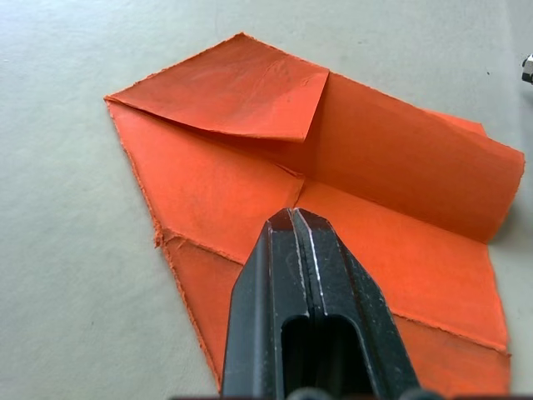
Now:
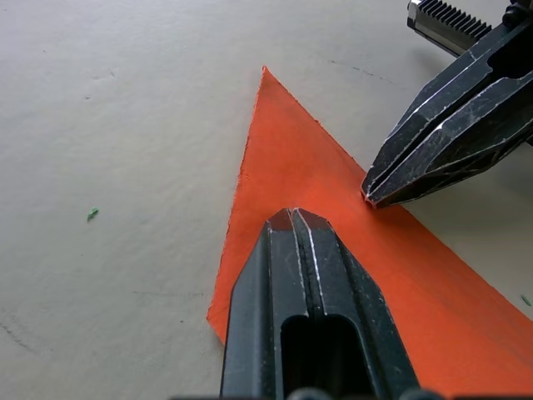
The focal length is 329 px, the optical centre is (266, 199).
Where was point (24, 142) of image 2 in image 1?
out of view
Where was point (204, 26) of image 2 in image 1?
[52, 34]
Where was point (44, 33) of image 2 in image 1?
out of view
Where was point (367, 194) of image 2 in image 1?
moved
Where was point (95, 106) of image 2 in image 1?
out of view
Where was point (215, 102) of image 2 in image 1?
[54, 127]
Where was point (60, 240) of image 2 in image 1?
out of view
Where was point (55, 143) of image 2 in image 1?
out of view
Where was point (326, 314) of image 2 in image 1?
on the gripper
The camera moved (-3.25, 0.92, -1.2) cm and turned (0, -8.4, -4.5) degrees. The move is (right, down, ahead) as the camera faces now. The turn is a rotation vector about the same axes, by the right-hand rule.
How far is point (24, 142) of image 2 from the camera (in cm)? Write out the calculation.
In image 1: out of view, so can't triangulate
Estimated depth ~ 11.2 cm
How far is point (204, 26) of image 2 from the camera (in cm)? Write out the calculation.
In image 1: (52, 34)
Lens distortion: small
Without the rotation = (52, 34) rotated by (0, 8.4, 4.5) degrees = (127, 33)
Shift in x = 127 - 204 = -77 px
Pixels from centre = 127 - 266 = -139 px
Depth = (focal length * move right - pixels from centre * move ahead) / shift = (329 * (-3.25) - (-139) * (-1.2)) / (-77) = (-1069.25 - 166.8) / (-77) = -1236.05 / (-77) = 16.1 cm
